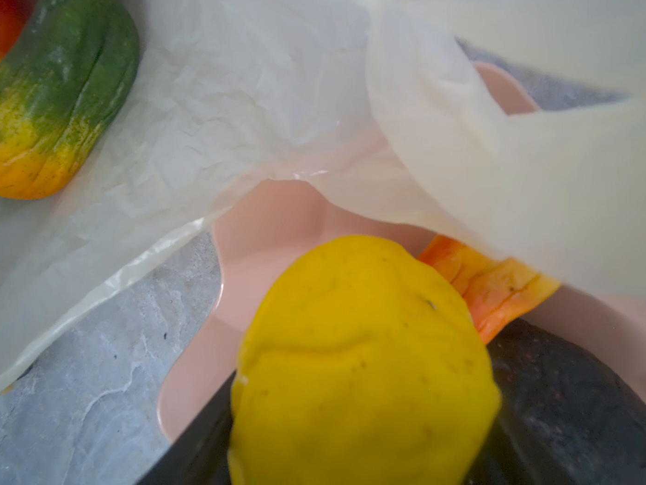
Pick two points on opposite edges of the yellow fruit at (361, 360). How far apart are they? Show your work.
True span ≈ 5.8 cm
Opposite edges: (237, 360), (490, 360)
Span in pixels = 490 − 237 = 253 px
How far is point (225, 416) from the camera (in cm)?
7.3
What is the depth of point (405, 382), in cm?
6.1
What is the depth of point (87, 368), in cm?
22.5
